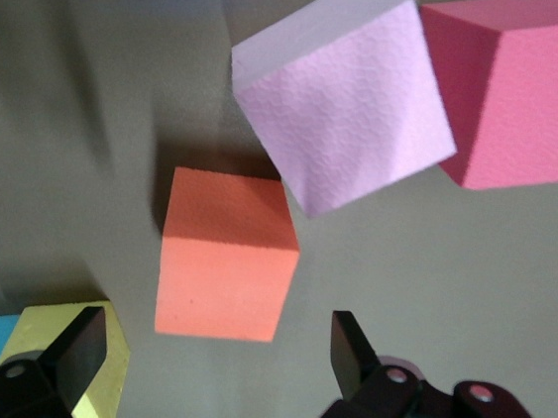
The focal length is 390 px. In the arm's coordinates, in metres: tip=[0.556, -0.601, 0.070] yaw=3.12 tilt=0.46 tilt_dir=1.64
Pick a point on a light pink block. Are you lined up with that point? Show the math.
Light pink block: pixel (334, 85)
Where the gripper would land: (219, 299)
Error right in the image ≈ 0.042 m
Error up in the image ≈ 0.101 m
Image right, in the arm's axes = (cos(yaw), sin(yaw)) = (cos(3.12), sin(3.12)) = (-1.000, 0.022)
Image up, in the arm's axes = (-sin(yaw), cos(yaw)) = (-0.022, -1.000)
Move = error right × image right + error up × image up = 0.042 × (-1.000, 0.022) + 0.101 × (-0.022, -1.000) = (-0.044, -0.100) m
Target = tip + move = (0.556, -0.601) + (-0.044, -0.100) = (0.512, -0.701) m
Length of the move = √((-0.044)² + (-0.100)²) = 0.109 m
Lined up (within 0.02 m)? 0.109 ≥ 0.02, so no
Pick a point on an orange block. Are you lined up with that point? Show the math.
Orange block: pixel (231, 250)
Where the gripper would land: (219, 299)
Error right in the image ≈ 0.006 m
Error up in the image ≈ 0.030 m
Image right, in the arm's axes = (cos(yaw), sin(yaw)) = (cos(3.12), sin(3.12)) = (-1.000, 0.022)
Image up, in the arm's axes = (-sin(yaw), cos(yaw)) = (-0.022, -1.000)
Move = error right × image right + error up × image up = 0.006 × (-1.000, 0.022) + 0.030 × (-0.022, -1.000) = (-0.007, -0.030) m
Target = tip + move = (0.556, -0.601) + (-0.007, -0.030) = (0.549, -0.631) m
Length of the move = √((-0.007)² + (-0.030)²) = 0.031 m
Lined up (within 0.02 m)? 0.031 ≥ 0.02, so no
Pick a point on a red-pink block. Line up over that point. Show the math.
Red-pink block: pixel (493, 47)
Where the gripper would land: (219, 299)
Error right in the image ≈ 0.095 m
Error up in the image ≈ 0.111 m
Image right, in the arm's axes = (cos(yaw), sin(yaw)) = (cos(3.12), sin(3.12)) = (-1.000, 0.022)
Image up, in the arm's axes = (-sin(yaw), cos(yaw)) = (-0.022, -1.000)
Move = error right × image right + error up × image up = 0.095 × (-1.000, 0.022) + 0.111 × (-0.022, -1.000) = (-0.097, -0.109) m
Target = tip + move = (0.556, -0.601) + (-0.097, -0.109) = (0.459, -0.710) m
Length of the move = √((-0.097)² + (-0.109)²) = 0.146 m
Lined up already (within 0.02 m)? 0.146 ≥ 0.02, so no
